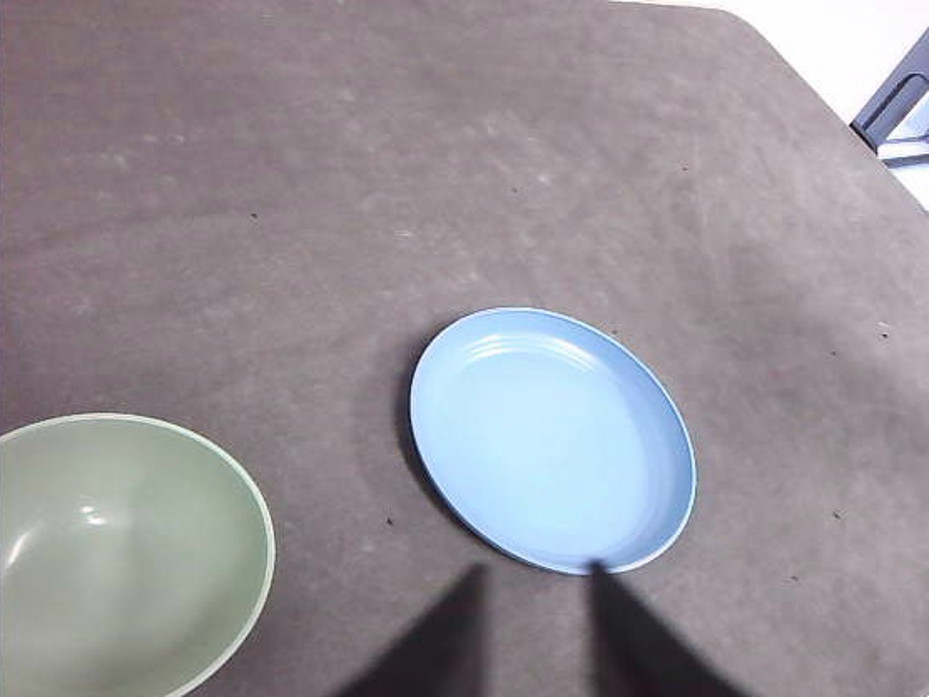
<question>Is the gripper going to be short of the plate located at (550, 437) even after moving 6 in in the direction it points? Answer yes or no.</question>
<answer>yes</answer>
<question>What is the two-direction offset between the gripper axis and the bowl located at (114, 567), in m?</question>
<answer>Go 0.205 m to the left and 0.131 m down.</answer>
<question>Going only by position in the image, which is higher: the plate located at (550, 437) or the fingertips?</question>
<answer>In the image, the plate located at (550, 437) appears higher than the fingertips.</answer>
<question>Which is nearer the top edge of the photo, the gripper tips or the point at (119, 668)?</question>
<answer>The gripper tips are nearer the top of the photo than the point at (119, 668).</answer>
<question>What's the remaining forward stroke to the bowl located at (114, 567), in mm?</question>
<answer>Around 209 mm to go.</answer>
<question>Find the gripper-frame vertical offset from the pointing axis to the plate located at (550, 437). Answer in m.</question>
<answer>The gripper should go 0.128 m down.</answer>
